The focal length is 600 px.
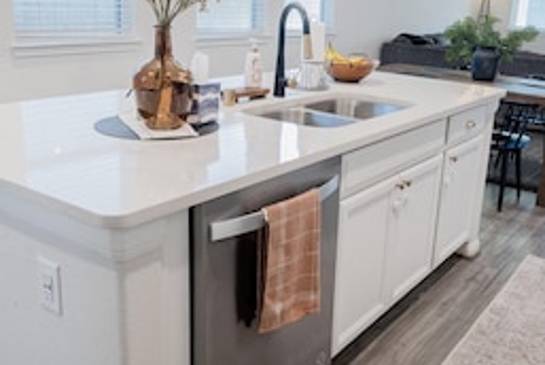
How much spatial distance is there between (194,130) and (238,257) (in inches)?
17.8

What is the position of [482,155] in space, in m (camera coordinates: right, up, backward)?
(1.08, 0.14, -3.00)

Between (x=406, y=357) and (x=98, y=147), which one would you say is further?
(x=406, y=357)

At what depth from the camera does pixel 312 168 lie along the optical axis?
5.57 ft

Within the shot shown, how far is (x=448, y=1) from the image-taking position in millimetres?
8335

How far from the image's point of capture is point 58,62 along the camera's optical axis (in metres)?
3.83

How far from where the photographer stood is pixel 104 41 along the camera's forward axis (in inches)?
160

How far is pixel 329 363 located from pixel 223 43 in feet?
11.3

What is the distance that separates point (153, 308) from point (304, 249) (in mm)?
459

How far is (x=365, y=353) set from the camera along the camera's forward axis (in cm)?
235

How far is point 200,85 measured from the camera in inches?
71.3

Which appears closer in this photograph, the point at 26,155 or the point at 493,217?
the point at 26,155

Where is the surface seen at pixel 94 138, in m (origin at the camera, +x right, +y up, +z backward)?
(-0.47, 0.12, -1.68)

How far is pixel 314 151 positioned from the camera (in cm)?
165

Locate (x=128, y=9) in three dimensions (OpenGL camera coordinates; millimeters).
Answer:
(-962, 1177, -4173)

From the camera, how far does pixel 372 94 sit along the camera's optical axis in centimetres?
262

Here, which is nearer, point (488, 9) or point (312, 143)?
point (312, 143)

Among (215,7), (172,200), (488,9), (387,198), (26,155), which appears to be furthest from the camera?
(488,9)

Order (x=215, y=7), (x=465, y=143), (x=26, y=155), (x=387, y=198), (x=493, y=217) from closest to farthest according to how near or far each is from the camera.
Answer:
(x=26, y=155)
(x=387, y=198)
(x=465, y=143)
(x=493, y=217)
(x=215, y=7)

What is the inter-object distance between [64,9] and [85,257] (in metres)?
2.96

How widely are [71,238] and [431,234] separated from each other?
176 centimetres

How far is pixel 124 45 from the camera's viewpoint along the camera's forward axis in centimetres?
417

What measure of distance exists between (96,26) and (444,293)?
278 centimetres
